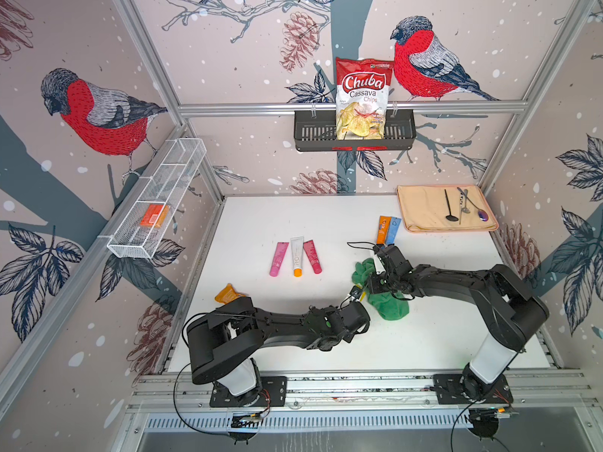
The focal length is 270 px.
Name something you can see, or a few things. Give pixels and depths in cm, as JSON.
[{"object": "red pink toothpaste tube", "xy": [309, 246], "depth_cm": 105.1}, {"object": "magenta toothpaste tube", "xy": [282, 247], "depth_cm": 105.5}, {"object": "white toothpaste tube", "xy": [297, 243], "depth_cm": 105.7}, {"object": "Chuba cassava chips bag", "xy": [362, 85], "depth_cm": 86.2}, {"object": "orange packet in shelf", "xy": [154, 216], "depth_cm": 72.2}, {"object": "pink tray", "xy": [452, 208], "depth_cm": 118.1}]
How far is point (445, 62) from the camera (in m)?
0.874
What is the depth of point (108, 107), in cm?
69.5
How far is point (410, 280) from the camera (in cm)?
67.7
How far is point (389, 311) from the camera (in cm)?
86.6
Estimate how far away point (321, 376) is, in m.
0.778
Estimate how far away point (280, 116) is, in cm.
101.4
